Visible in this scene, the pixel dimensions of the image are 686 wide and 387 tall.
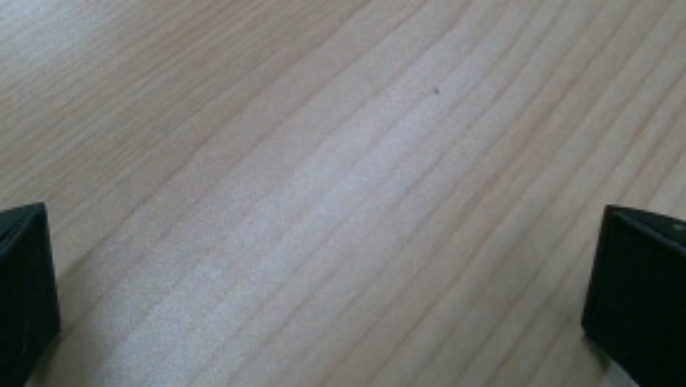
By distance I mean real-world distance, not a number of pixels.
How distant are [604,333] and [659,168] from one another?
4.8cm

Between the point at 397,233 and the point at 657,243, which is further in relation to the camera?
the point at 397,233

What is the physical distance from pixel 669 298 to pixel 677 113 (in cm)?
6.9

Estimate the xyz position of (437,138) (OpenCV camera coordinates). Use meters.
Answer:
(0.020, -0.012, 0.122)

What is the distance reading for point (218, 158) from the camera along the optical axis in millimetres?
114

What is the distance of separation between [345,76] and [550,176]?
1.94 inches

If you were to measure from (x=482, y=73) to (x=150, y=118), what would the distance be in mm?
77

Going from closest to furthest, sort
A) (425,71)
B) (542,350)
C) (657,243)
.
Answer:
(657,243)
(542,350)
(425,71)

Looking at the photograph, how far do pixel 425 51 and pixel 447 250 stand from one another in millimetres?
50

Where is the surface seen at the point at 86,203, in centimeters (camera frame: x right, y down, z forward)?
(-5.3, 0.2, 10.6)

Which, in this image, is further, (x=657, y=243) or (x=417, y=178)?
(x=417, y=178)

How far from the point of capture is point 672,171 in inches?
4.93

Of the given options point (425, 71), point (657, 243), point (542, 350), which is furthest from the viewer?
point (425, 71)

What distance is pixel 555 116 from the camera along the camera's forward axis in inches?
5.05

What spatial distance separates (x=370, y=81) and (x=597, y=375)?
7.4cm

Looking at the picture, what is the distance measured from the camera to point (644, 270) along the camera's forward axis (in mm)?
83

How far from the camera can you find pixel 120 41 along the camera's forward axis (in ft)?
0.407

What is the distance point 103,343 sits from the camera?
0.311ft

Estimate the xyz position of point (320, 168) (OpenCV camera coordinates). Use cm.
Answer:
(-0.5, -0.5, 11.6)

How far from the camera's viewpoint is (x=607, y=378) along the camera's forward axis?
0.339 feet

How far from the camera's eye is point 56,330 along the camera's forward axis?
93mm

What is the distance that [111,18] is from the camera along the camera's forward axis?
4.99 inches

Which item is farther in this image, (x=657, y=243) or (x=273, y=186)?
(x=273, y=186)
